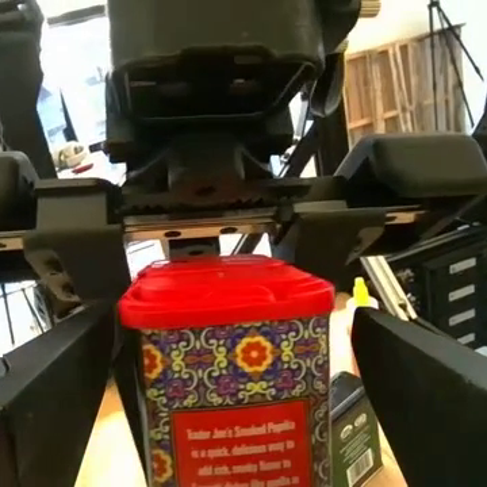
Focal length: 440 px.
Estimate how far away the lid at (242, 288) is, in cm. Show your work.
True size ~ 4.5 cm
Edge pixels: (121, 300), (326, 281)
Size in pixels = sqrt((326 - 121)**2 + (300 - 281)**2) = 206 px
Distance from the camera = focal length * true size / size in pixels = 440 * 4.5 / 206 = 9.6 cm
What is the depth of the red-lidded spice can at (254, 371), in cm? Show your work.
True size ~ 3.9 cm
Edge pixels: (144, 371), (328, 371)
Size in pixels = 328 - 144 = 184 px
Distance from the camera = focal length * true size / size in pixels = 440 * 3.9 / 184 = 9.3 cm
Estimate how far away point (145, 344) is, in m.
0.091
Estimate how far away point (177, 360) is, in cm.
9.0
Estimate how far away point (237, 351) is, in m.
0.090
